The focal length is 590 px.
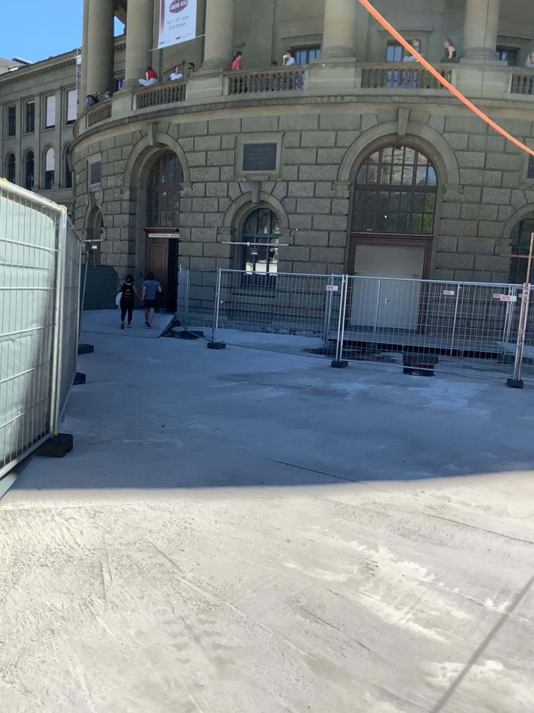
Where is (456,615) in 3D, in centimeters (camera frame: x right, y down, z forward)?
(89, 124, 280)

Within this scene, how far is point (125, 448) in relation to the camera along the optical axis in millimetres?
4812

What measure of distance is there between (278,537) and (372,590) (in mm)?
724

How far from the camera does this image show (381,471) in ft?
16.1

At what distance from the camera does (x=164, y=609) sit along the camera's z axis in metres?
2.64

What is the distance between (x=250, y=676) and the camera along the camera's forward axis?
226cm

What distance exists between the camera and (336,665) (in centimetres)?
237

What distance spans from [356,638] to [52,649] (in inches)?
49.2

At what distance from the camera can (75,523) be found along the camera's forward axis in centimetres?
347

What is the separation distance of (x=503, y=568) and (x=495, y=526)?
62 cm

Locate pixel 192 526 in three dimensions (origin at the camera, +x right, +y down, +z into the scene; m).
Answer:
(-0.46, 1.04, 3.58)

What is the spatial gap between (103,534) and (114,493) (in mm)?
710

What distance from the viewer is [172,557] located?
3.15 m

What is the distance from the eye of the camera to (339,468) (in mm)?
4918

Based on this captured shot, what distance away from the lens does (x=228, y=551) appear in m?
3.28

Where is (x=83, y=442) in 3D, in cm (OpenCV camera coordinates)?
(-150, 72, 481)
